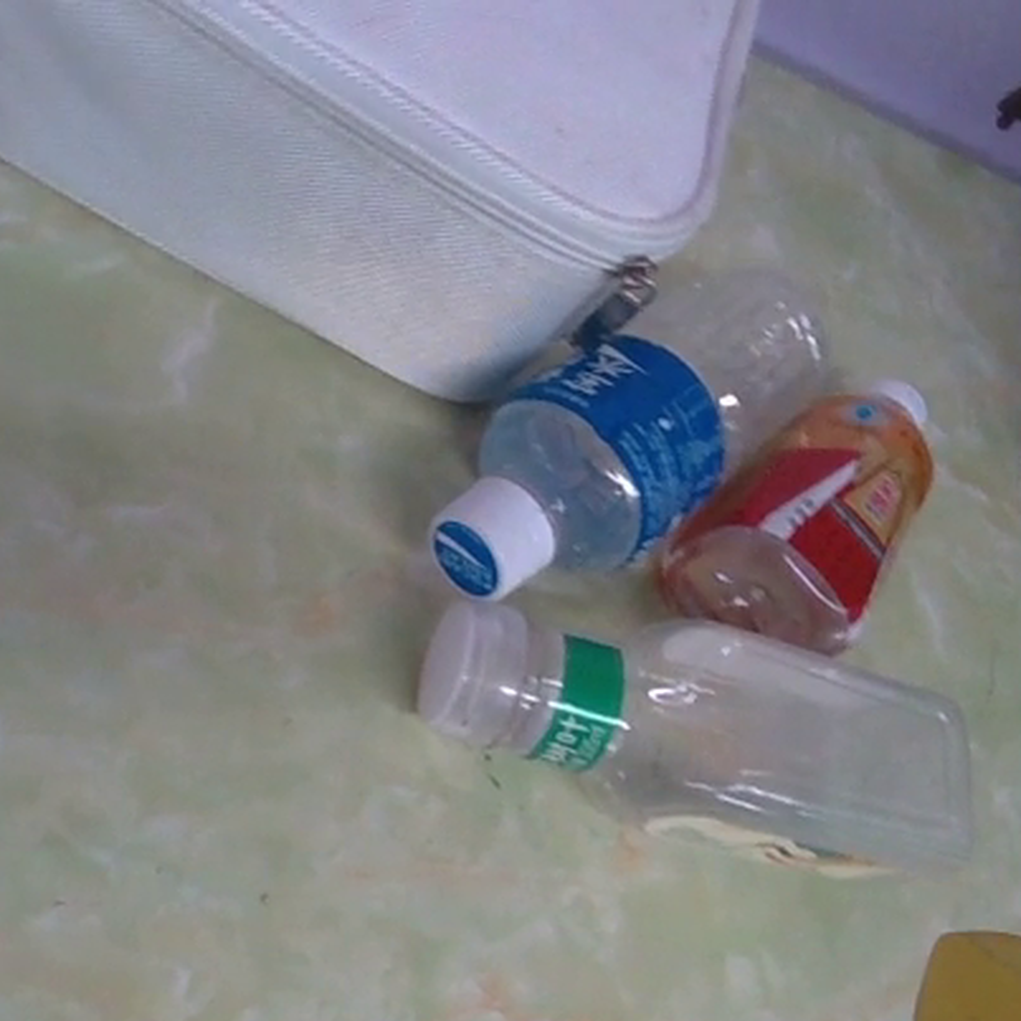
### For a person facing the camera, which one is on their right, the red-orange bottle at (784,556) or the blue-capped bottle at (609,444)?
the blue-capped bottle

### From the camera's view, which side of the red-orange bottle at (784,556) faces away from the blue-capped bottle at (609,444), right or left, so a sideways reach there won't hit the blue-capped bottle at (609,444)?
right

